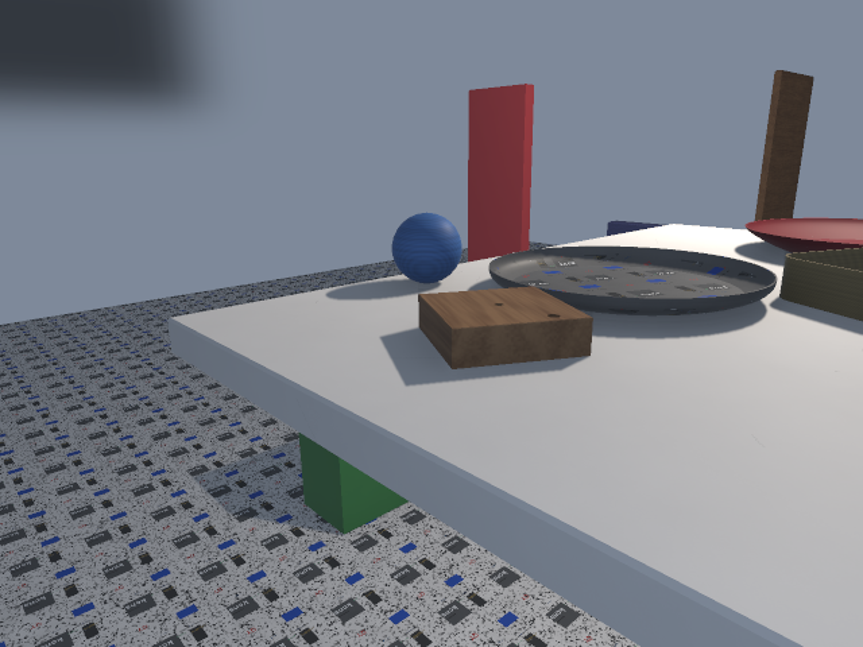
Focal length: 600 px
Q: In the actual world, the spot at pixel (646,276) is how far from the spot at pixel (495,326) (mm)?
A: 277 millimetres
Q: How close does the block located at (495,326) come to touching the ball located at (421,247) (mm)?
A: 112 millimetres
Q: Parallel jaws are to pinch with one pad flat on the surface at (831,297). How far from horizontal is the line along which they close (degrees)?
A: 0 deg
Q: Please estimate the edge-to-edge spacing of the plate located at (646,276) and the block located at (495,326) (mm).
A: 7 millimetres
